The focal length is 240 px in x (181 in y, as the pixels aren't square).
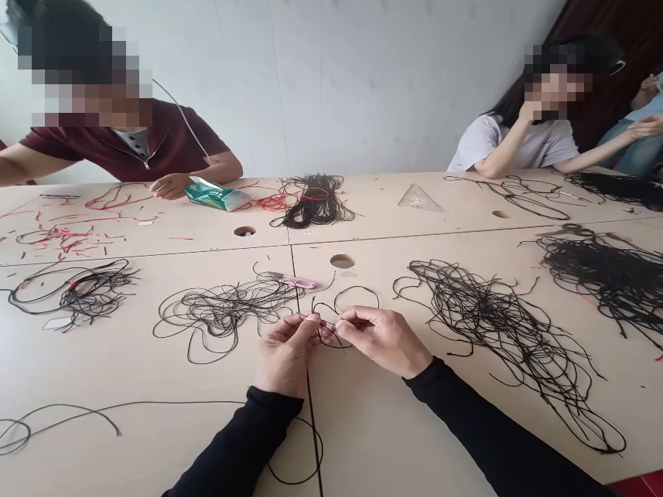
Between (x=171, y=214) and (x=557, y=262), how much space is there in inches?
36.86

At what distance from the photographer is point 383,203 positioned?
734 millimetres

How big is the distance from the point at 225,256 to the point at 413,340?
418 millimetres

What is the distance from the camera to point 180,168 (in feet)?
2.75

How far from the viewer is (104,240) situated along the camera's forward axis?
56.4cm

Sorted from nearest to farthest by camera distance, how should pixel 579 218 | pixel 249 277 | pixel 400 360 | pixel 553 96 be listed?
pixel 400 360
pixel 249 277
pixel 579 218
pixel 553 96

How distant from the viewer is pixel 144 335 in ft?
1.18

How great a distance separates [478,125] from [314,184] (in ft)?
2.36

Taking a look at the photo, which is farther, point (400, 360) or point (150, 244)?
point (150, 244)

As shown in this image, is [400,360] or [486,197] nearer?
[400,360]

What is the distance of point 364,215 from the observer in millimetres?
670

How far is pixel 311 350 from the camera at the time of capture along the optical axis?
1.071ft

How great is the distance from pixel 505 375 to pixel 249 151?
2.07 m

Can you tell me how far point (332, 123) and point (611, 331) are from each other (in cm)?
183.6

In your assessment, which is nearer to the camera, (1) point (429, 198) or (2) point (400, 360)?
(2) point (400, 360)

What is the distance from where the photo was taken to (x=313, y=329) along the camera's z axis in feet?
0.96

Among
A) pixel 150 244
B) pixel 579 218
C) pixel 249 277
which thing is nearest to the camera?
pixel 249 277

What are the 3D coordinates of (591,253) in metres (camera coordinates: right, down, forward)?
(0.572, 0.014, 0.532)

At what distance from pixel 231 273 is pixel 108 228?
0.40 m

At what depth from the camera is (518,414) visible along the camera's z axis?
279mm

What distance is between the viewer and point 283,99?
5.113ft

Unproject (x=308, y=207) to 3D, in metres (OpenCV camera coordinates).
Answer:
(-0.066, -0.155, 0.695)

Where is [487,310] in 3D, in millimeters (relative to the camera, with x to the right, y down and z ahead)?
(258, 136, 400)
